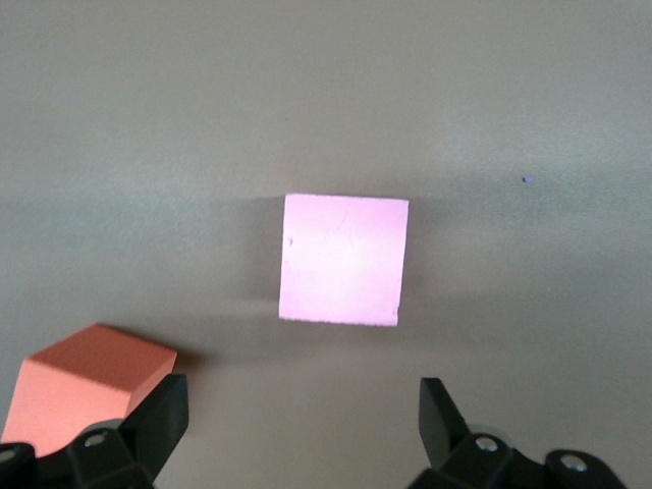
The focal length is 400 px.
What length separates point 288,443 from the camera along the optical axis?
0.884ft

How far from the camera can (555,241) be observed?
25.2 centimetres

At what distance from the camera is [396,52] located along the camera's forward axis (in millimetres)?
240

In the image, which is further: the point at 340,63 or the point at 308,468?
the point at 308,468

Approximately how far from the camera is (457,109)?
243 mm

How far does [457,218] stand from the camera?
0.25m

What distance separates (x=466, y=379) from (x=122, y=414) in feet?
0.68

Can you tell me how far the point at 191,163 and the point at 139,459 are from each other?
0.18 metres

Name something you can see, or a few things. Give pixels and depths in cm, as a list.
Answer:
- orange block [90,388]: 20.4 cm
- pink block [344,259]: 19.5 cm

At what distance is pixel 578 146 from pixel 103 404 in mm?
313

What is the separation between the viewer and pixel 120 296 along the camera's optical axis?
0.26 m

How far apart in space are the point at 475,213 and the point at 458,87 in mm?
79

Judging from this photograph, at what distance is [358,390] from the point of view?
0.27 m

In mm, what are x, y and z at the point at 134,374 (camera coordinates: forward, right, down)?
(222, -110, 71)

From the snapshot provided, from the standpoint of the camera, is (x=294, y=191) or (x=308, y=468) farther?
(x=308, y=468)

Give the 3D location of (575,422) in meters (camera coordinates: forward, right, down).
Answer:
(0.265, 0.167, 0.118)

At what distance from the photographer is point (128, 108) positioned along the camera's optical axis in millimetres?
245
